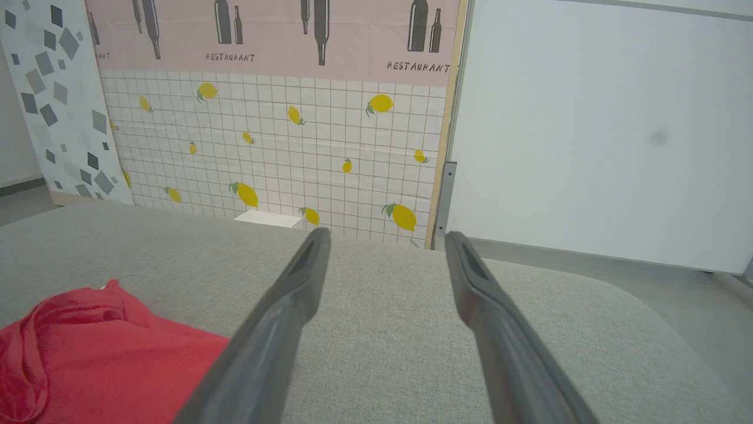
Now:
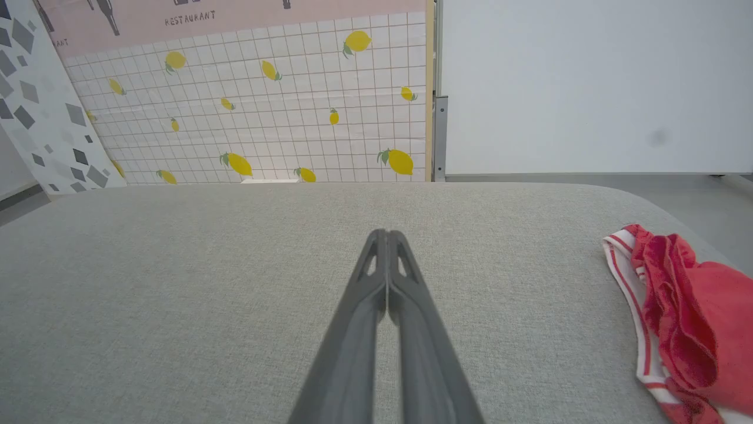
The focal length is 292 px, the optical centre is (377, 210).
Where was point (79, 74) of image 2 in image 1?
[112, 86]
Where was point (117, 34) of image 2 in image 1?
[158, 58]
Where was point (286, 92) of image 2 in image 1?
[305, 136]
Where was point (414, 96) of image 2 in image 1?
[426, 159]
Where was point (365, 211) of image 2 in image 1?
[368, 276]
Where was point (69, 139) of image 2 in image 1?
[86, 142]
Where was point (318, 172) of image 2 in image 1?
[322, 214]
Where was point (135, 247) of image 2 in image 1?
[136, 279]
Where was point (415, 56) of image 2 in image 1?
[432, 124]
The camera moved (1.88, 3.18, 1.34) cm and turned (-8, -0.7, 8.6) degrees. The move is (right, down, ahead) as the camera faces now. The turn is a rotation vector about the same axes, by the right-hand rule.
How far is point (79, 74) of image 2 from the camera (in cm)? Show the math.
In image 1: (112, 86)
Lens distortion: too large to triangulate
Depth ~ 97.4 cm
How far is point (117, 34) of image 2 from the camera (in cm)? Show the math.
In image 1: (158, 58)
Lens distortion: too large to triangulate
Depth ~ 88.5 cm
